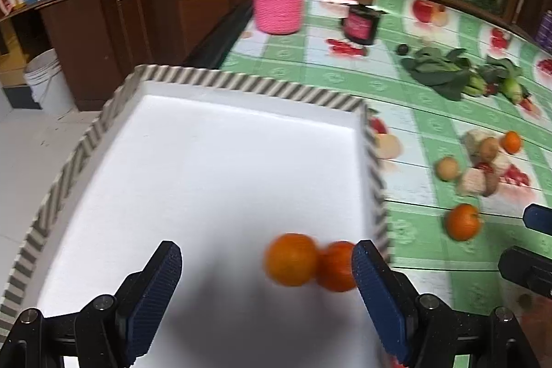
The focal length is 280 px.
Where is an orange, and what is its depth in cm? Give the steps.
Position in the image: (291, 257)
Opposite edges: (264, 255), (317, 263)
Apparent span = √((317 - 264)² + (263 - 255)²) = 54 px
Physical span ≈ 3.1 cm
Depth = focal length · physical span / apparent span = 280 · 3.1 / 54 = 16.1 cm
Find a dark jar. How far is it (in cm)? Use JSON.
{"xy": [362, 20], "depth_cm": 38.1}
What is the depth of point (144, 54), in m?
1.29
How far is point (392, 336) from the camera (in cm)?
6.9
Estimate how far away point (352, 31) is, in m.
0.40
